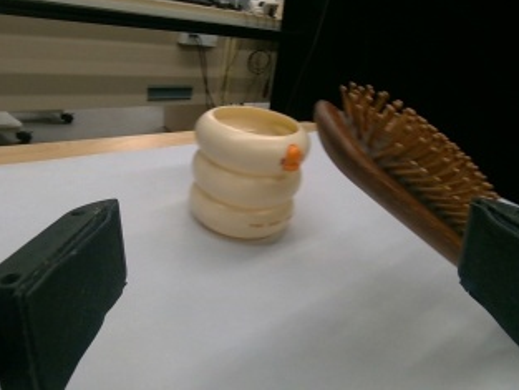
the pot located at (249, 173) est. width: 9.4 centimeters
distance from the pot located at (249, 173) to the hairbrush located at (400, 166): 13.2 centimeters
